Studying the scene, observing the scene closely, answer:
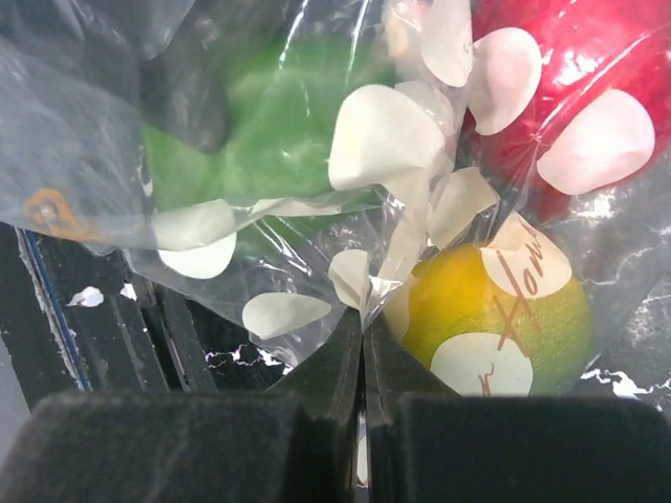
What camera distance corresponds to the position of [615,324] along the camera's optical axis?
0.571ft

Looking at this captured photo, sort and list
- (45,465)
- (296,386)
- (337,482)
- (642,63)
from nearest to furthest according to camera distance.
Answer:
(45,465) → (337,482) → (296,386) → (642,63)

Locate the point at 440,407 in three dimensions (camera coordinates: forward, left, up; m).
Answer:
(0.033, -0.008, -0.012)

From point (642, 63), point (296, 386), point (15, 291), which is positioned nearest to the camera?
point (296, 386)

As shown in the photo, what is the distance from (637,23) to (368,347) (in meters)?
0.106

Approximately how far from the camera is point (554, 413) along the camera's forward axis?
0.105 ft

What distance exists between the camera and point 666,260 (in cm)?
16.6

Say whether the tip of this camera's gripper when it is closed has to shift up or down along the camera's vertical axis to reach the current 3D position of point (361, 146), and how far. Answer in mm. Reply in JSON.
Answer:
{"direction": "up", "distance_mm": 46}

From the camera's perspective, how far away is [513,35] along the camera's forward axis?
0.119 meters

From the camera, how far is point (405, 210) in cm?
12.0

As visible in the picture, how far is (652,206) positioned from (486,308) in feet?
0.313

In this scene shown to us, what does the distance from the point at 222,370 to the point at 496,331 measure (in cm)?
17.7

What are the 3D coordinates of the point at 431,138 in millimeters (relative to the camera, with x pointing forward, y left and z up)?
(114, -24, 28)

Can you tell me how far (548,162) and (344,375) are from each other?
3.31 inches

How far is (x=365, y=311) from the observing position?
0.405 ft

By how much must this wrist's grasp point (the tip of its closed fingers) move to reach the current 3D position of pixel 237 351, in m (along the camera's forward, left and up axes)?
(0.102, 0.062, -0.034)

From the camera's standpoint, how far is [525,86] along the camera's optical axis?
12.0 centimetres

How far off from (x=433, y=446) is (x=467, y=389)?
101 millimetres

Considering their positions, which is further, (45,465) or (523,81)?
(523,81)

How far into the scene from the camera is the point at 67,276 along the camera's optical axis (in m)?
0.294

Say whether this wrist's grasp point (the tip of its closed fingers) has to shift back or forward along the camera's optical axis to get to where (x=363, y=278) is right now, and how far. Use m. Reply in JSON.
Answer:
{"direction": "back", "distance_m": 0.024}

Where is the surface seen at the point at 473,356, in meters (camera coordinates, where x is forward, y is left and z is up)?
(0.125, -0.039, -0.030)

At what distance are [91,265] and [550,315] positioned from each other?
26.5cm

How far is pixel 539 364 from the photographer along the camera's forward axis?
12.4cm

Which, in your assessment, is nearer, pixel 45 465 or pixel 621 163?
pixel 45 465

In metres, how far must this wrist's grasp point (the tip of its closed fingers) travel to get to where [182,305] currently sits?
0.150

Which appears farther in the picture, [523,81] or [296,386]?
[523,81]
